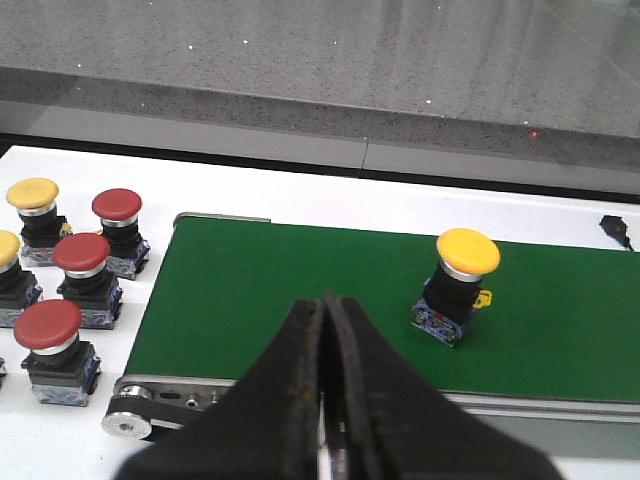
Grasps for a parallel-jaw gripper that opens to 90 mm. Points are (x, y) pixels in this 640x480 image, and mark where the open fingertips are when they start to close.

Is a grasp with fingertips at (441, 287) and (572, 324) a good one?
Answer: No

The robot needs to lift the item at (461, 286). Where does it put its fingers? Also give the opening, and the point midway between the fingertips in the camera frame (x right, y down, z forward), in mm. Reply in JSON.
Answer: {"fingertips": [[412, 262], [503, 299]], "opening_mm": 61, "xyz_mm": [90, 42, 325]}

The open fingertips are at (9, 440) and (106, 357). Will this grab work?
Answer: No

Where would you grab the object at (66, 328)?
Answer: [[7, 370], [104, 330]]

